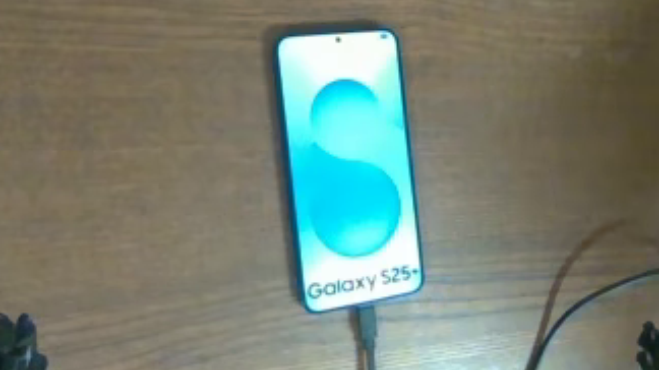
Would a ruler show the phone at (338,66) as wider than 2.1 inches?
Yes
